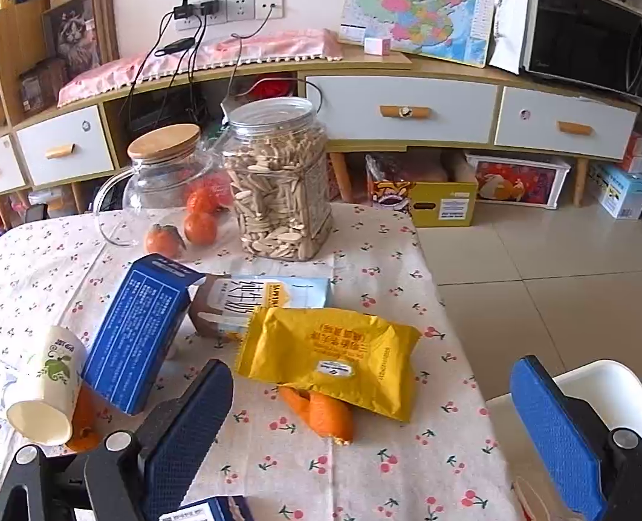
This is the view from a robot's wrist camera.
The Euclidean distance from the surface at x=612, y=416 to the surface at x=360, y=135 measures 781 mm.
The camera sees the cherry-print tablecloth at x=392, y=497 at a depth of 201 mm.
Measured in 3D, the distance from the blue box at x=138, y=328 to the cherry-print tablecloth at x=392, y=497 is 212 mm.
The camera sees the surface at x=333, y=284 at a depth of 350 mm.
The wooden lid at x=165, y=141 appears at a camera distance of 352 mm.
